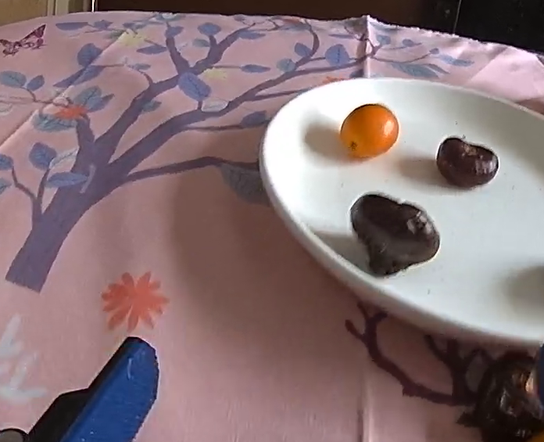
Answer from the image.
Prompt: Which lies at the greater depth: the spot at 57,119 or the spot at 365,226?
Response: The spot at 57,119.

Prompt: depth check: the spot at 69,431 vs the spot at 434,13, which is farther
Response: The spot at 434,13.

Prompt: What is the distance between the camera and the spot at 291,432?
Response: About 6.7 inches.

Prompt: From the spot at 57,119, how far is the spot at 69,431?
Response: About 12.4 inches.

Prompt: Looking at this photo, what's the depth of the spot at 26,12?
Response: About 38.1 inches.

Prompt: Distance, the spot at 365,226 to the spot at 26,12?
Response: About 43.4 inches.

